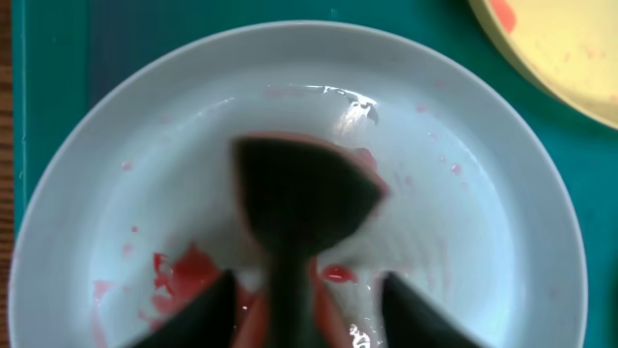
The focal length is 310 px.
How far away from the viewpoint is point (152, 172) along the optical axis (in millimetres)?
113

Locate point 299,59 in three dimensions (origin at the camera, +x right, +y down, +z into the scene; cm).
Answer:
(-0.3, -4.0, 10.7)

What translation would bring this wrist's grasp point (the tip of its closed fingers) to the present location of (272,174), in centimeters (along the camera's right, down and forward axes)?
(-1.1, -3.4, 0.5)

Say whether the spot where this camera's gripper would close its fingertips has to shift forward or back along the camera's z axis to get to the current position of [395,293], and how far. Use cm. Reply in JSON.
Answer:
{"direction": "back", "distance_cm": 1.8}

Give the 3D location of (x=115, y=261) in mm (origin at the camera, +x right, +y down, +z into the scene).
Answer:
(-71, 31, 113)

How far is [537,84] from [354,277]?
3.82 inches

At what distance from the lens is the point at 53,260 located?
0.104 meters

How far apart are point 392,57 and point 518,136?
5.4cm

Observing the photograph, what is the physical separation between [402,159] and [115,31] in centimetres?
11.4

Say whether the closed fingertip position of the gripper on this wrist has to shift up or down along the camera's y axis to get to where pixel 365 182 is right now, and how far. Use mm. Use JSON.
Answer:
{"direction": "up", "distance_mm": 31}

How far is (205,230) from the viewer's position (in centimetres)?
11.5

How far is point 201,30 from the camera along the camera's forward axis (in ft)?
0.368

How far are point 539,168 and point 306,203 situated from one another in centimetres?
8.8

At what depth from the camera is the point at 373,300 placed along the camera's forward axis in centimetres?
11.9

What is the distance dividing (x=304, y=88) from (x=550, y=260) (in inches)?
4.41

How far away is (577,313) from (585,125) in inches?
2.82

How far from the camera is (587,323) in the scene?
128mm

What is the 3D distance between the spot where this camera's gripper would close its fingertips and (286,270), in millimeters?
8

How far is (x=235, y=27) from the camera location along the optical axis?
0.370 ft

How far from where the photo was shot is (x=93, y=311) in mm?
111

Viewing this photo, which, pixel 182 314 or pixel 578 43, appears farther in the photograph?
pixel 578 43

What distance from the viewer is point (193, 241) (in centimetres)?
11.6

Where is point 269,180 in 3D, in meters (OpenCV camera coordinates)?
(-0.013, 0.002, 0.100)

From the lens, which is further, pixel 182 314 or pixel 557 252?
pixel 557 252
